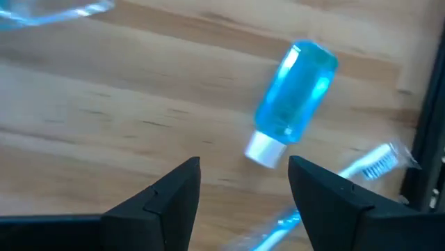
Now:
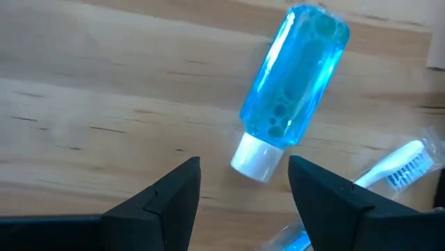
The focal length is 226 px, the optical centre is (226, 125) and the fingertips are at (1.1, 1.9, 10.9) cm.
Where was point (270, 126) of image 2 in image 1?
[277, 127]
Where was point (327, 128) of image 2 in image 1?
[320, 131]
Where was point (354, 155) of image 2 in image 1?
[339, 153]
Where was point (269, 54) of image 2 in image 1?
[277, 74]
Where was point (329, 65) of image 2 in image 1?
[322, 85]
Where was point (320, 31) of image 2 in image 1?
[316, 61]
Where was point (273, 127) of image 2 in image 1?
[279, 128]
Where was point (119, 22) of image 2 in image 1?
[168, 45]
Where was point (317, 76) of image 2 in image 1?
[313, 92]
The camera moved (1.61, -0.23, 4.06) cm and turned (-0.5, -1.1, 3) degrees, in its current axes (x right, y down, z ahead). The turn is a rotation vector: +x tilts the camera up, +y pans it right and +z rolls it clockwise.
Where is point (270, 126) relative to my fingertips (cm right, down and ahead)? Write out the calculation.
Same point in image 1: (277, 127)
Lens distortion: small, but the parallax is too slight for a reliable depth
Depth by eye ≈ 11.1 cm
Right of the camera = (x - centre x) * depth / focal length = (270 - 226) * 11.1 / 226 = 2.2 cm
Down from the camera = (y - centre y) * depth / focal length = (126 - 125) * 11.1 / 226 = 0.0 cm
Offset = (right, down, depth) - fingertips = (2.2, 0.0, 11.1) - (1.1, 1.9, 10.9) = (1.1, -1.9, 0.2) cm
Is that point where the fingertips would close? maybe
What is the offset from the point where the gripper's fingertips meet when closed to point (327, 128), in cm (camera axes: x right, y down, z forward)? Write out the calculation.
Same point in image 1: (320, 131)
Lens distortion: small
With the camera's turn undone = (320, 131) rotated by (0.5, 1.1, -3) degrees = (325, 124)
Shift in y = 124 - 128 = -4 px, too small to triangulate
Depth by eye ≈ 13.4 cm
Right of the camera = (x - centre x) * depth / focal length = (327 - 226) * 13.4 / 226 = 6.0 cm
Down from the camera = (y - centre y) * depth / focal length = (128 - 125) * 13.4 / 226 = 0.2 cm
Offset = (right, down, depth) - fingertips = (6.0, 0.2, 13.4) - (1.1, 1.9, 10.9) = (4.9, -1.7, 2.5) cm
Is that point where the fingertips would close? no
